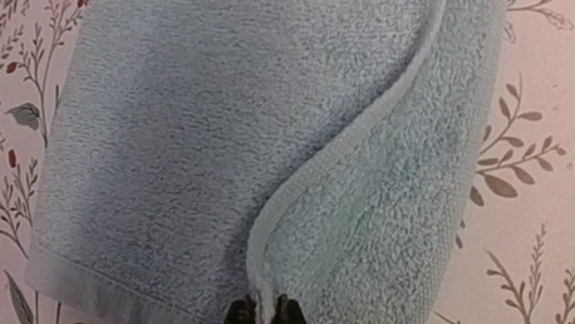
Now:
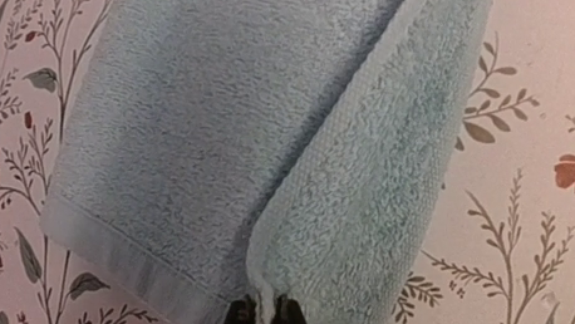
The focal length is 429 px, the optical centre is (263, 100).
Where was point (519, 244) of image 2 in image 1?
[540, 303]
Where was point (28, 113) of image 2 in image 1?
[11, 151]
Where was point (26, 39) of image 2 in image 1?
[8, 70]
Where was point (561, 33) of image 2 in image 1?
out of view
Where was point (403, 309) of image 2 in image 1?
out of view
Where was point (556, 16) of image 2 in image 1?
out of view
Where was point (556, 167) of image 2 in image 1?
out of view
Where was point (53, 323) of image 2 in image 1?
out of view
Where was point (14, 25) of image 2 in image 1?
out of view
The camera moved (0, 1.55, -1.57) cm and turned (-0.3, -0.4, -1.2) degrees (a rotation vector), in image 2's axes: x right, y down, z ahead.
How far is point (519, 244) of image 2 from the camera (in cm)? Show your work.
In image 1: (540, 303)
Lens distortion: too large to triangulate
Estimated depth ≈ 11.3 cm
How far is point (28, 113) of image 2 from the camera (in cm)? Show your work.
In image 1: (11, 151)
Lens distortion: too large to triangulate
Estimated depth ≈ 21.1 cm
